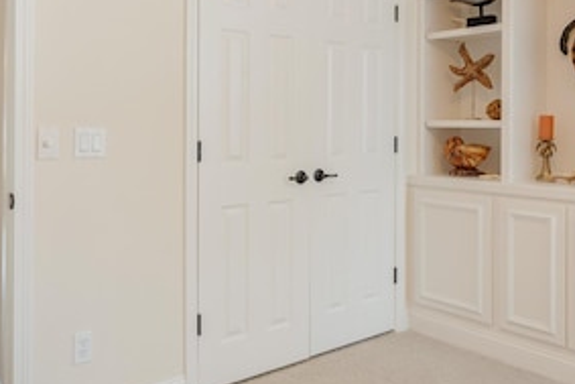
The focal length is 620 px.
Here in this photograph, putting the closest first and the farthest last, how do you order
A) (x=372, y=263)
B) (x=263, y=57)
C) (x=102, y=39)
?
(x=102, y=39) → (x=263, y=57) → (x=372, y=263)

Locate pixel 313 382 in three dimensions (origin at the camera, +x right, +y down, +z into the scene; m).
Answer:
(0.14, 0.90, 3.03)

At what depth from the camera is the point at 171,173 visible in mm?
2754

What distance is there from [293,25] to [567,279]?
6.00ft

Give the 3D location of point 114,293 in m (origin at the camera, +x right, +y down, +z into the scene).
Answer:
(-0.69, 0.40, 2.65)

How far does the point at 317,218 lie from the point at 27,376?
4.90 ft

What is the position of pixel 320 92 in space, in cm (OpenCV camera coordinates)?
(18, -53, 323)

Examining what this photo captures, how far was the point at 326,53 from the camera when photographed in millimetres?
3235

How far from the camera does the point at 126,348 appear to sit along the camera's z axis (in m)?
2.70

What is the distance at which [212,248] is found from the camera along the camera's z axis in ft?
9.58

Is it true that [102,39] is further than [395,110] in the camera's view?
No

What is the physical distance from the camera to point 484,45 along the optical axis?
3575 mm

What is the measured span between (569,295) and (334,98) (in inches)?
60.6

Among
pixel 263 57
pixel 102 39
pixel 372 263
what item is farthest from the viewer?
pixel 372 263

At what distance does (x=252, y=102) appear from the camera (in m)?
2.99

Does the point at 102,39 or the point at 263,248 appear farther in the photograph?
the point at 263,248

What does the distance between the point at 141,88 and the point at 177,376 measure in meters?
1.26

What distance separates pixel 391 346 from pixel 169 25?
2064 mm

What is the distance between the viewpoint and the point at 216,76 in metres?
2.85

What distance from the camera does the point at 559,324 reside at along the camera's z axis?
115 inches

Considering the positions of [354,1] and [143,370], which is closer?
[143,370]

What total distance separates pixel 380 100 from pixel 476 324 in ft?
4.42

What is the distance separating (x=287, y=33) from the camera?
3.08 metres
